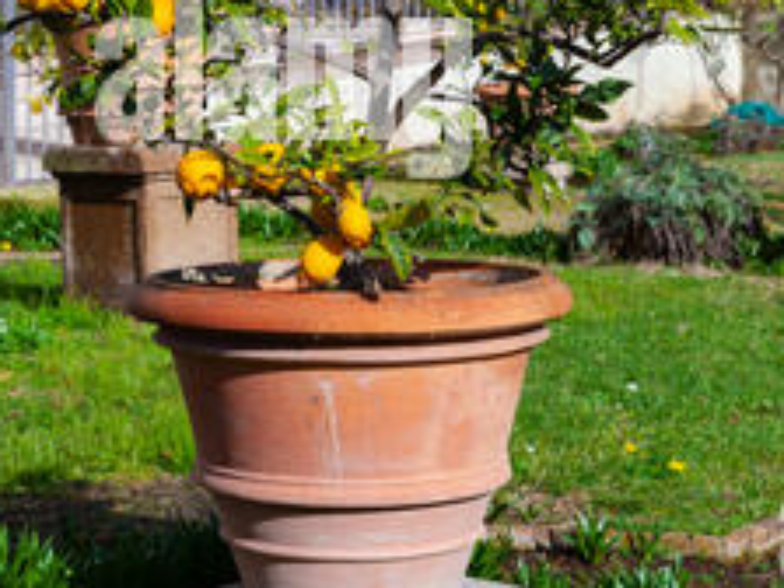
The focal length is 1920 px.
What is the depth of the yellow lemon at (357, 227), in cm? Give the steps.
Edges: (348, 197), (359, 252)
Physical size ≈ 9.8 cm
Apparent size = √((359 − 348)² + (252 − 197)²) = 56 px
Distance = focal length × physical size ÷ apparent size = 1920 × 9.8 ÷ 56 = 336.0 cm
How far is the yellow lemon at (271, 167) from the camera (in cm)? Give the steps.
Edges: (268, 142), (271, 198)
Physical size ≈ 10.2 cm
Apparent size = √((271 − 268)² + (198 − 142)²) = 56 px
Distance = focal length × physical size ÷ apparent size = 1920 × 10.2 ÷ 56 = 349.7 cm
